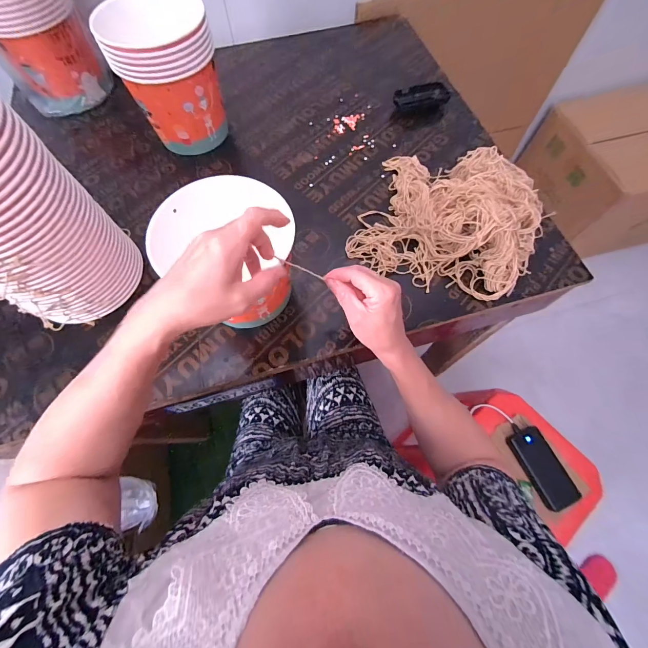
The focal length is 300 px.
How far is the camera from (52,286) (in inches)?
14.70

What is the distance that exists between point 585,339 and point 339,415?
4.872 feet

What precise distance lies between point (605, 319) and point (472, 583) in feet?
5.401

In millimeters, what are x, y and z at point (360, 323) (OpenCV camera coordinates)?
(42, -1, 346)

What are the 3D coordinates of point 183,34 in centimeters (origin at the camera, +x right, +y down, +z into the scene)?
(-21.0, -43.2, 45.4)

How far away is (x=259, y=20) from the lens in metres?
0.774

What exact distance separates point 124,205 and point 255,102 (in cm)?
34.6

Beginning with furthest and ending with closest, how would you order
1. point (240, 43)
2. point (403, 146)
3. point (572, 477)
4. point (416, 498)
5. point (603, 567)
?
point (603, 567) → point (240, 43) → point (572, 477) → point (403, 146) → point (416, 498)

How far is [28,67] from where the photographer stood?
55.5 cm

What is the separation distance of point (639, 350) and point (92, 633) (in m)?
1.836

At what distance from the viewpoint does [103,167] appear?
561mm

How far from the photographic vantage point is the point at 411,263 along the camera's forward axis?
47.9 cm

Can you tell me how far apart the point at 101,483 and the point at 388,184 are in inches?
22.97

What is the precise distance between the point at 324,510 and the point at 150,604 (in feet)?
0.441

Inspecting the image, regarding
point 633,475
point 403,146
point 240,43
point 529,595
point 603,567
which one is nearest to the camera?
point 529,595

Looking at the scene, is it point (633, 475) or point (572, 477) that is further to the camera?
point (633, 475)

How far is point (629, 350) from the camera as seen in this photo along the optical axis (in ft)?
4.295

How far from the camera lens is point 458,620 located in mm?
190

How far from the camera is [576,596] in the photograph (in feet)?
0.672

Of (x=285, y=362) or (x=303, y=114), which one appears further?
(x=303, y=114)

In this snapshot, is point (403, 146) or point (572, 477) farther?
point (572, 477)

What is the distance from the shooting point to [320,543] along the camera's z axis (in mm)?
234

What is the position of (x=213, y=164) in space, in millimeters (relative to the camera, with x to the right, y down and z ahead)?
(-210, -301, 575)
